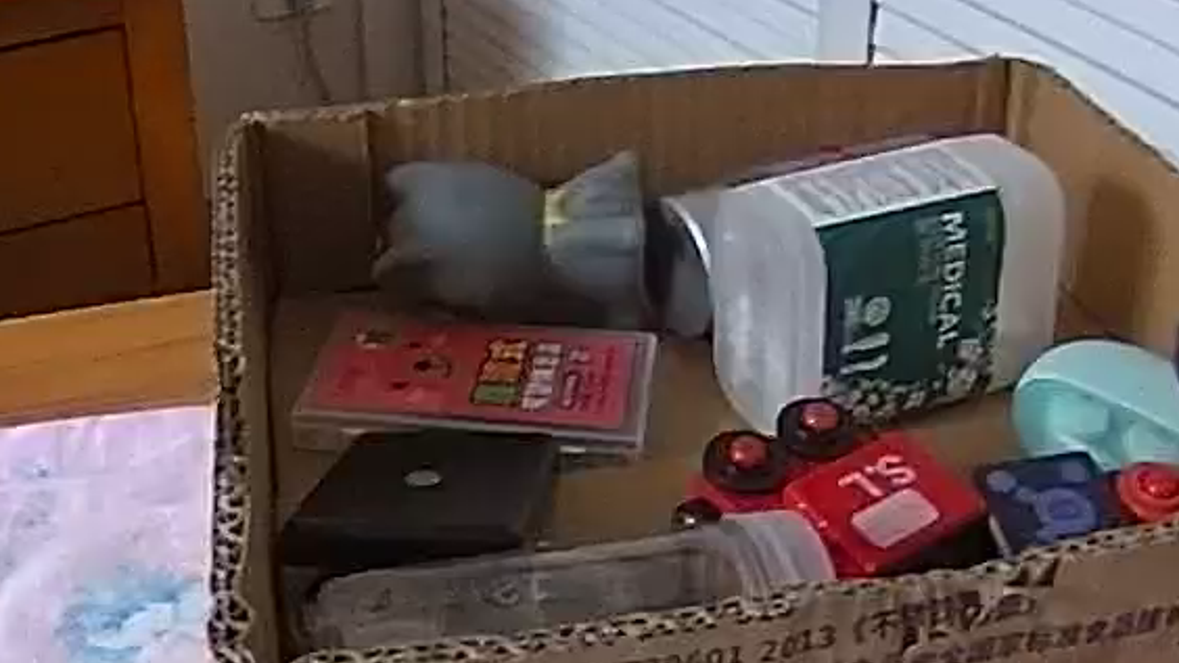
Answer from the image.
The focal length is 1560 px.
If this photo were rotated a quarter turn anticlockwise, which part would the red toy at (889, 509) end up in, bottom or top? Return JSON.
Answer: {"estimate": "top"}
Laying a cloth over one half of the frame, right or left, which half leaves the red toy covered? Return JSON.
Answer: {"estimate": "right"}
Because of the white bottle at (889, 281), which side of the frame is the safe lane, right or left? Return JSON.
Answer: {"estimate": "left"}
